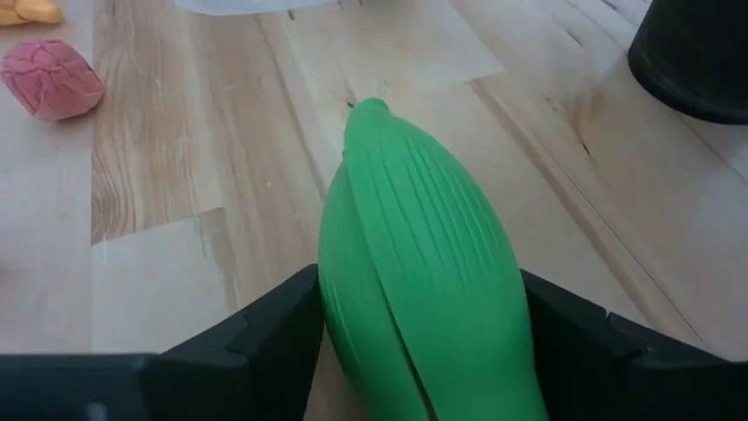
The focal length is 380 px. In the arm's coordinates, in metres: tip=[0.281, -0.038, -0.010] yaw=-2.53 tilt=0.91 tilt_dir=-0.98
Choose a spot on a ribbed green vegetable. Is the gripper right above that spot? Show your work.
Ribbed green vegetable: at (422, 281)
Spot straight below the gripper: (412, 278)
Error right in the image ≈ -0.002 m
Error up in the image ≈ -0.015 m
Image right, in the arm's axes = (cos(yaw), sin(yaw)) = (cos(-2.53), sin(-2.53)) = (-0.819, -0.574)
Image up, in the arm's axes = (-sin(yaw), cos(yaw)) = (0.574, -0.819)
Move = error right × image right + error up × image up = -0.002 × (-0.819, -0.574) + (-0.015) × (0.574, -0.819) = (-0.007, 0.013) m
Goal = tip + move = (0.281, -0.038) + (-0.007, 0.013) = (0.274, -0.025) m
Length of the move = √((-0.007)² + 0.013²) = 0.015 m
Lined up (within 0.02 m)? 0.015 < 0.02, so yes
